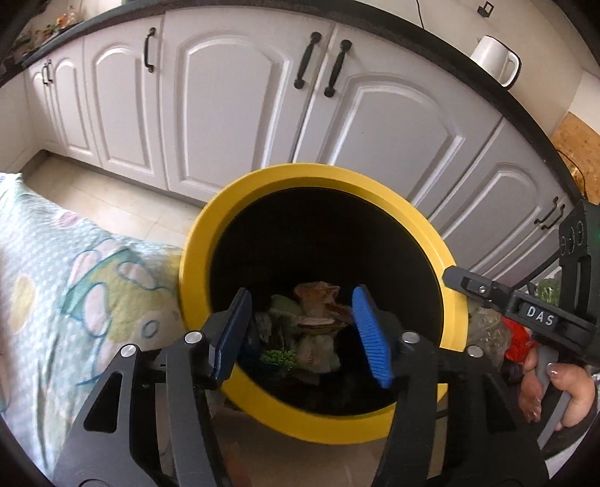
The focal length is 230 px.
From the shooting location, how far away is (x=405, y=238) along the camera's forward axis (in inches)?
10.53

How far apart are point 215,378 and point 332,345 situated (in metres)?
0.310

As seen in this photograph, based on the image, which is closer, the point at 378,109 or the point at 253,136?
the point at 378,109

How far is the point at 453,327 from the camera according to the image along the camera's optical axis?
180 millimetres

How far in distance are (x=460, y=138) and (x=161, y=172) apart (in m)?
0.860

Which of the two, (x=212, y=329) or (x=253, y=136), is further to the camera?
(x=253, y=136)

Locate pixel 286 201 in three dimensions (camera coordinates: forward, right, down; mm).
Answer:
(259, -14, -42)

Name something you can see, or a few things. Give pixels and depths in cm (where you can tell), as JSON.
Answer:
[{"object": "yellow-rimmed bin", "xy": [195, 262], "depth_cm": 15.5}, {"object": "trash", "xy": [311, 330], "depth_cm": 33.5}, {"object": "patterned cloth", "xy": [56, 262]}, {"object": "white jug", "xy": [495, 60]}]

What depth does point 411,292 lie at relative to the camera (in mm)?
264

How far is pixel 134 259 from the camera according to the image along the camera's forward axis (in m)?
0.112

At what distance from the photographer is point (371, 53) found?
310mm

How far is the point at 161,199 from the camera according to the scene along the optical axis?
79.3 centimetres

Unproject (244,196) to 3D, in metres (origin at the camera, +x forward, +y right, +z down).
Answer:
(0.212, -0.052, -0.040)

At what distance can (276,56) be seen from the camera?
1.152ft

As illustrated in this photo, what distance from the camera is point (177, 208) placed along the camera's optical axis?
2.600 ft

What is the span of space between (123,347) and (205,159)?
0.617 meters

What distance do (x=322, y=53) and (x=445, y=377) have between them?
1.591 feet

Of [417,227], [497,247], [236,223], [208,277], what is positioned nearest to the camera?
[208,277]
